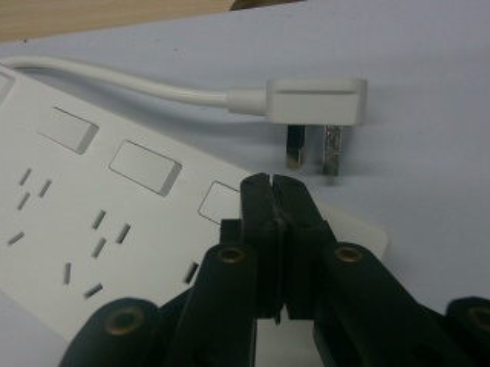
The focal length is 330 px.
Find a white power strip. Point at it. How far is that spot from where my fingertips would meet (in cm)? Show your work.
Where the fingertips would meet: pixel (266, 202), depth: about 11.2 cm
White power strip: pixel (77, 204), depth: about 13.3 cm
Forward = object depth - fingertip depth = 13.3 - 11.2 = 2.1 cm
Right of the fingertips: about -7.4 cm
Down from the fingertips: about 0.2 cm
Straight-line distance = sqrt(forward^2 + right^2 + down^2) = sqrt(2.1^2 + (-7.4)^2 + 0.2^2) = 7.7 cm
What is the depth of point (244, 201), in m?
0.09
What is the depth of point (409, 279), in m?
0.12
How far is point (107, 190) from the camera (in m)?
0.13
